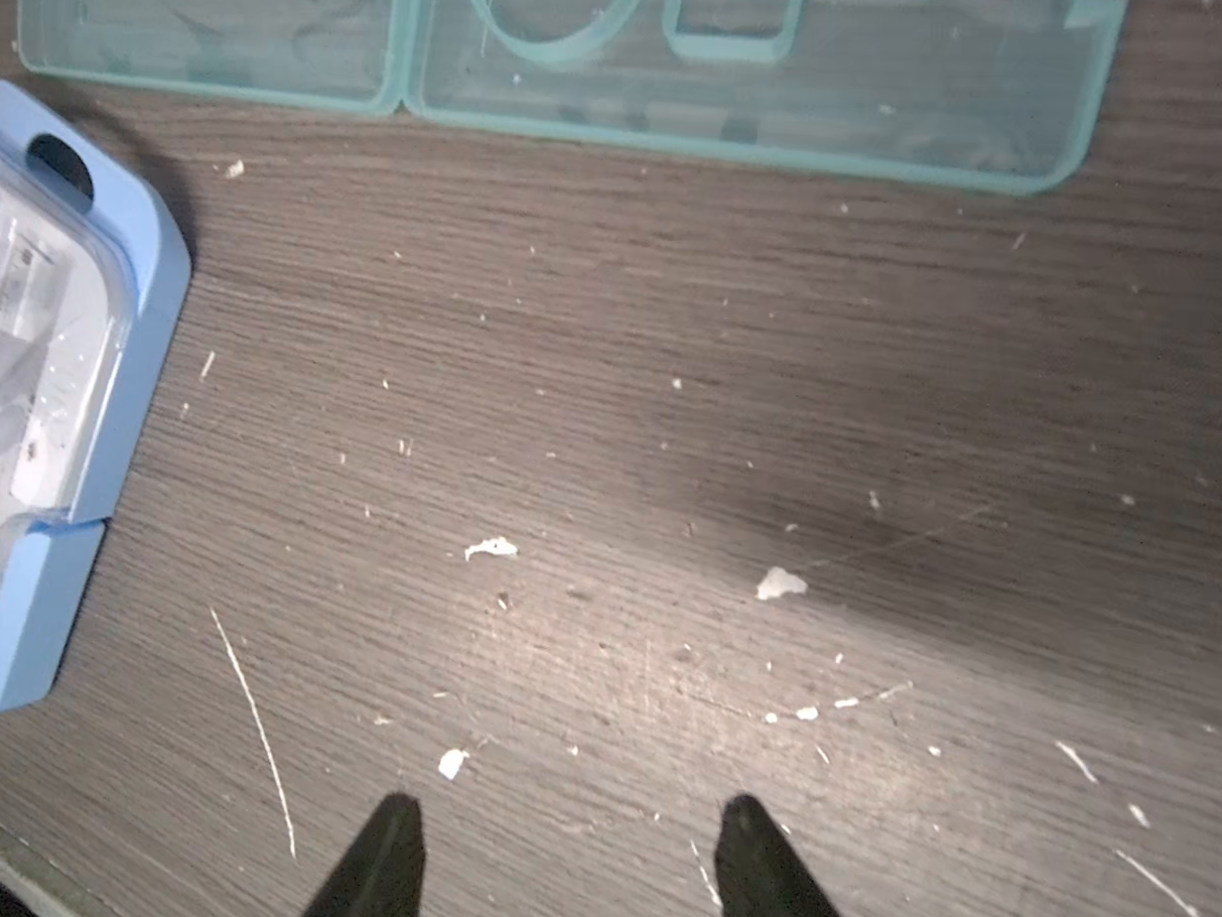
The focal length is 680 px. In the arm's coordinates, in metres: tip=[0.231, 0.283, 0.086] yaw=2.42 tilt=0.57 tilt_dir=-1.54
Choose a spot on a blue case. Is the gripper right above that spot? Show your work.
Blue case: at (0, 417)
Where the gripper would land: (719, 650)
Error right in the image ≈ -0.227 m
Error up in the image ≈ 0.048 m
Image right, in the arm's axes = (cos(yaw), sin(yaw)) = (cos(2.42), sin(2.42)) = (-0.751, 0.661)
Image up, in the arm's axes = (-sin(yaw), cos(yaw)) = (-0.661, -0.751)
Move = error right * image right + error up * image up = -0.227 * (-0.751, 0.661) + 0.048 * (-0.661, -0.751) = (0.139, -0.186) m
Goal = tip + move = (0.231, 0.283) + (0.139, -0.186) = (0.370, 0.097) m
Distance to move = sqrt(0.139^2 + (-0.186)^2) = 0.232 m
Lined up (within 0.02 m)? 0.232 >= 0.02, so no
